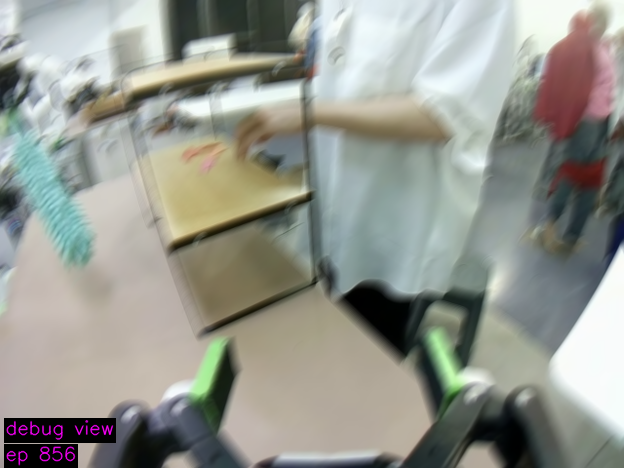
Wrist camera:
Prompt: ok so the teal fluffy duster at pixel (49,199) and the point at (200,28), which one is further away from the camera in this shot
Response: point at (200,28)

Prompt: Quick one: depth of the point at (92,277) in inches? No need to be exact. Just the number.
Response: 24

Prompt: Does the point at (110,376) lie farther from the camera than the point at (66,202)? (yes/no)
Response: no

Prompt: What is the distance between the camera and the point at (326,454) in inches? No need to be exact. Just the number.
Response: 13

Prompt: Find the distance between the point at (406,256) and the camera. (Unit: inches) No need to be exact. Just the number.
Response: 25

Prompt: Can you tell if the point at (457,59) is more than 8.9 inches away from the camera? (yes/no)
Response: yes

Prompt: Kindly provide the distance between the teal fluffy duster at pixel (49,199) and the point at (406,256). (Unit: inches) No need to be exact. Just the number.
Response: 26

